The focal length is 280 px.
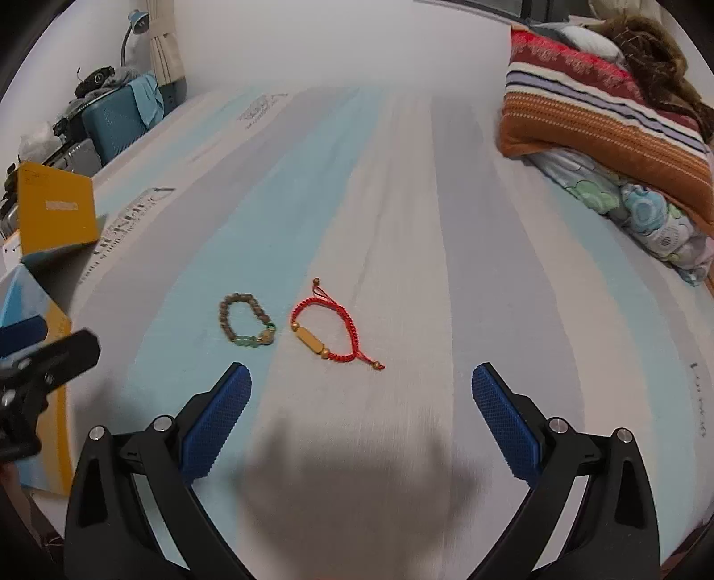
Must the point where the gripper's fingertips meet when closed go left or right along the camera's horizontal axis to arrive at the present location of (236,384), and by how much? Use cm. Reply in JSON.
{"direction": "left", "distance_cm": 5.2}

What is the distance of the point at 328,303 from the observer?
9.76 inches

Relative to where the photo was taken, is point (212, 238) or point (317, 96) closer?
point (212, 238)

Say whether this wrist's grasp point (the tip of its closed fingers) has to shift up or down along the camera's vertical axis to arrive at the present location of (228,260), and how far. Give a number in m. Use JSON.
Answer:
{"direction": "up", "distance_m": 0.070}

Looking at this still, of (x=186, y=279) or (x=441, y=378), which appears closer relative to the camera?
(x=441, y=378)

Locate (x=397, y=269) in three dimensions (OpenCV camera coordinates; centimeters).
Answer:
(3.5, -2.2, 29.1)

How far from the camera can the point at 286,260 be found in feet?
0.953

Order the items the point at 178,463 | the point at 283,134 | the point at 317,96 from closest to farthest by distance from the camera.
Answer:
the point at 178,463 < the point at 283,134 < the point at 317,96

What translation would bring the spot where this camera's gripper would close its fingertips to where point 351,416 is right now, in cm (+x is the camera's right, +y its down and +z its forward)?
(-1.1, 5.7, 5.8)

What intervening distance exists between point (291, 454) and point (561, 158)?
759 millimetres

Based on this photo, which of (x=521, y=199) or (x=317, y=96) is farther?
(x=317, y=96)

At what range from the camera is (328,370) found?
0.690 feet

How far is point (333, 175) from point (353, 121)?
0.302 meters

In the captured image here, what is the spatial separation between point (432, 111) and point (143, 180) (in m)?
0.799

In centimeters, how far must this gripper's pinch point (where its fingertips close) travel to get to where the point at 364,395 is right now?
8.2

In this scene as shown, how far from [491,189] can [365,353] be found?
0.407m

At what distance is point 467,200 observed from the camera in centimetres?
40.9

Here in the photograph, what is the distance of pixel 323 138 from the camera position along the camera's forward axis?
53.6 cm

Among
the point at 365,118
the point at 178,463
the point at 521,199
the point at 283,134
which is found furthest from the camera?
the point at 365,118

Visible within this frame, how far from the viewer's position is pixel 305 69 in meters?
0.765

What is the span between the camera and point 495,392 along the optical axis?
0.089 m

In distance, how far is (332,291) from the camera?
0.869 ft

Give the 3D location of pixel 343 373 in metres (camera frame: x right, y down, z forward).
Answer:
(-0.017, 0.066, 0.209)

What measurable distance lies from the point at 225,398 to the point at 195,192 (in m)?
0.438

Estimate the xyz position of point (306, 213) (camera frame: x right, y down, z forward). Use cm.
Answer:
(-7.7, -10.1, 34.9)

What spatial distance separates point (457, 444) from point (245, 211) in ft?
1.222

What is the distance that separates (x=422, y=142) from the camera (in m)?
0.552
